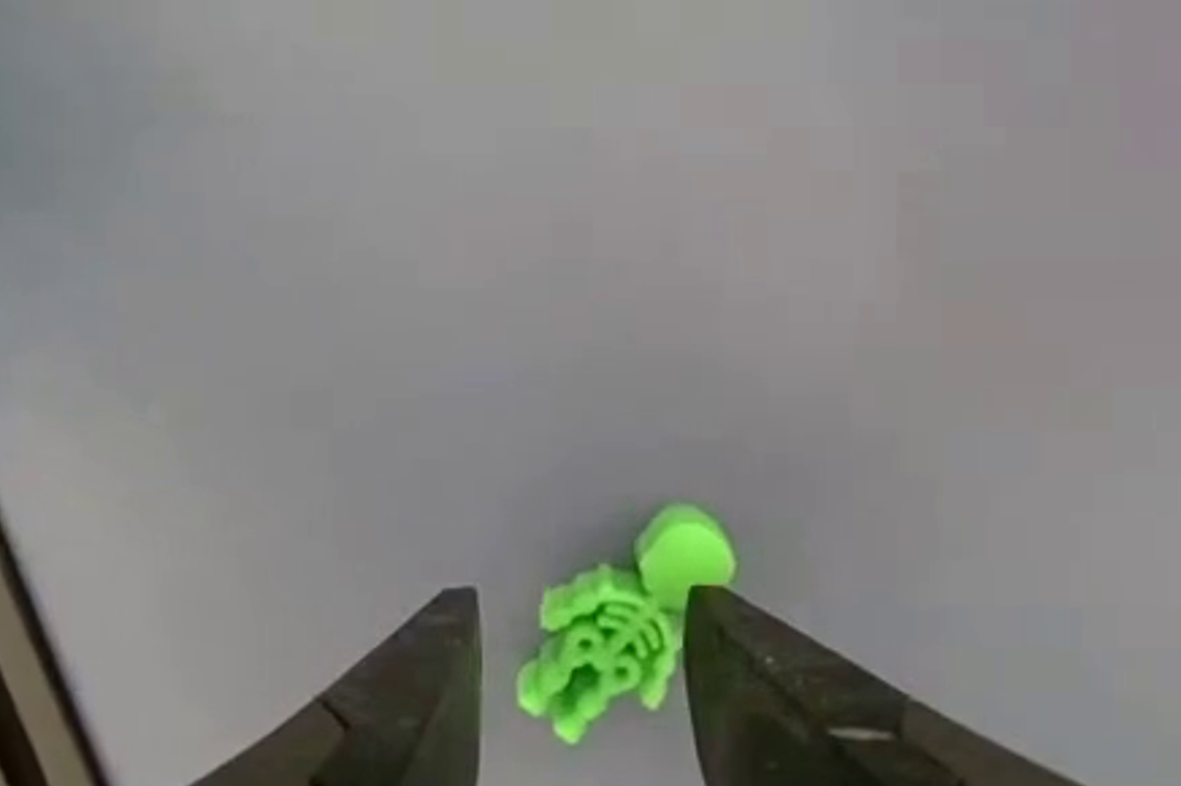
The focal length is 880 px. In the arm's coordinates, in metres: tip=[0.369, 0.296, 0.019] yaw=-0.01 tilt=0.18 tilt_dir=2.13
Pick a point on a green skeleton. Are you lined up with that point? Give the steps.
Green skeleton: at (610, 630)
Going straight down, the gripper lands at: (585, 611)
Offset right in the picture ≈ 0.003 m
Offset up in the picture ≈ -0.003 m
Picture right, in the arm's axes = (cos(yaw), sin(yaw)) = (cos(-0.01), sin(-0.01)) = (1.000, -0.010)
Picture up, in the arm's axes = (-sin(yaw), cos(yaw)) = (0.010, 1.000)
Move = offset right × picture right + offset up × picture up = 0.003 × (1.000, -0.010) + (-0.003) × (0.010, 1.000) = (0.003, -0.003) m
Goal = tip + move = (0.369, 0.296) + (0.003, -0.003) = (0.372, 0.293) m
Length of the move = √(0.003² + (-0.003)²) = 0.004 m
Lined up (within 0.02 m)? 0.004 < 0.02, so yes
